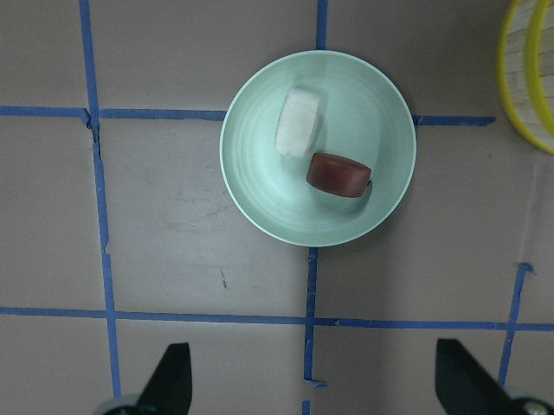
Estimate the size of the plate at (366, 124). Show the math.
True size ~ 19.9 cm
Opposite edges: (220, 148), (415, 148)
Apparent size = 415 - 220 = 195 px
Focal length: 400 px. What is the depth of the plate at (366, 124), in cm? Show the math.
Distance from the camera = focal length * true size / apparent size = 400 * 19.9 / 195 = 40.8 cm
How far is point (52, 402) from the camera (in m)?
0.520
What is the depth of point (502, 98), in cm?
40.9
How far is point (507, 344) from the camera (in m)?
0.484
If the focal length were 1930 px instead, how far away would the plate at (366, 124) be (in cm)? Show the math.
Distance from the camera = focal length * true size / apparent size = 1930 * 19.9 / 195 = 197.0 cm
